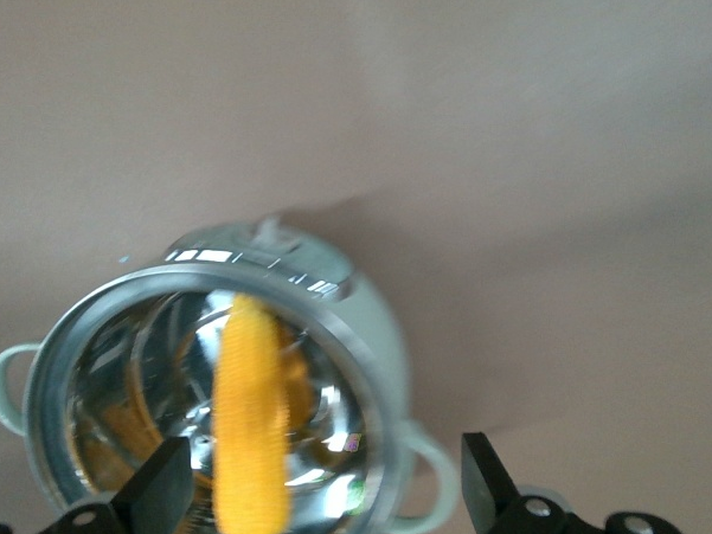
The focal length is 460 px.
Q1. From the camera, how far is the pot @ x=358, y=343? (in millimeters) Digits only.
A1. 252

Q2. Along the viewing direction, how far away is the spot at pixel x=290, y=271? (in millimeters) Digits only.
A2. 266

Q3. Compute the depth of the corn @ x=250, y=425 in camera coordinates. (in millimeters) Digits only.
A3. 298

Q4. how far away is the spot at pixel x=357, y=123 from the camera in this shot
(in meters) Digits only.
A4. 0.360

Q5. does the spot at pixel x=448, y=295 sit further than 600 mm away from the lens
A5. no

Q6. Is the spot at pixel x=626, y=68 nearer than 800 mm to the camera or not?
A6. yes

